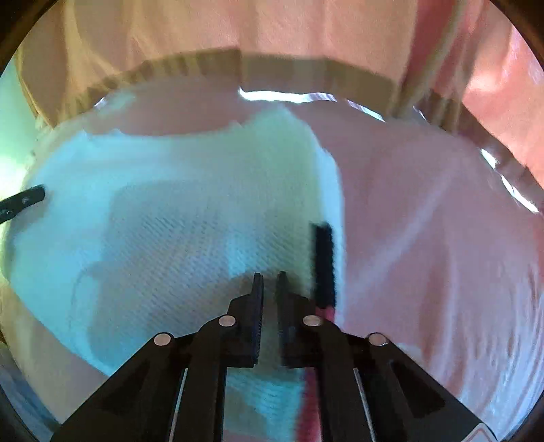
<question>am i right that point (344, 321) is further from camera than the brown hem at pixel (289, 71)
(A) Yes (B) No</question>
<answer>B</answer>
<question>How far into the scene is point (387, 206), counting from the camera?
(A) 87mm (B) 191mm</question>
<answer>B</answer>
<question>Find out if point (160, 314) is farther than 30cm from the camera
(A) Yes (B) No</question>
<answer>B</answer>
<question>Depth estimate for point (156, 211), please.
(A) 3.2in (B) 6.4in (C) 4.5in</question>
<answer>B</answer>
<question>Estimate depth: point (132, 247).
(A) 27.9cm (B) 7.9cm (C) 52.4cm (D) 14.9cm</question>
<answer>D</answer>
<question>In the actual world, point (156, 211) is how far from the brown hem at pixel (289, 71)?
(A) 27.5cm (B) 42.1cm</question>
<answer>A</answer>
